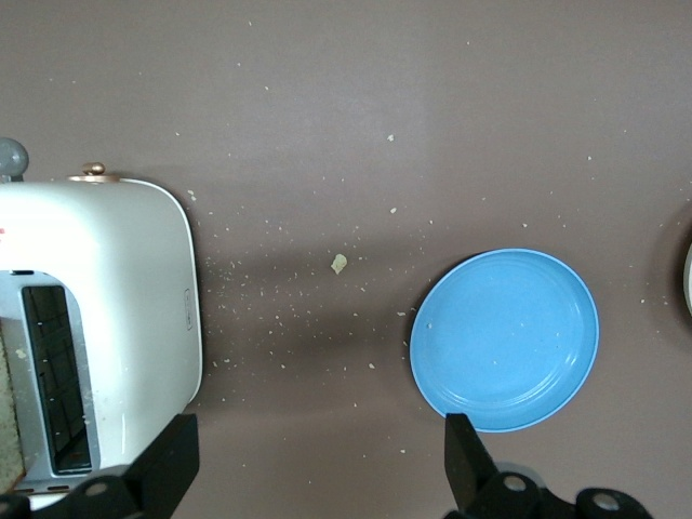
Calculate the distance from the blue plate at pixel (505, 338) to the point at (65, 143). Measure in metres. Return JSON.
Answer:
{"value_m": 0.473}
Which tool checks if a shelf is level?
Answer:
A spirit level
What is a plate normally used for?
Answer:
It is used for holding and serving food.
How far away does the white toaster at pixel (109, 314) sit from the point where this was shot (metres)? Return JSON.
Answer:
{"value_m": 0.257}
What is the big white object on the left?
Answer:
A toaster
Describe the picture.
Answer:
A white toaster with bread in it and a round blue plate sit on a grey-brown surface scattered with crumbs, with black gripper fingers at the bottom edge.
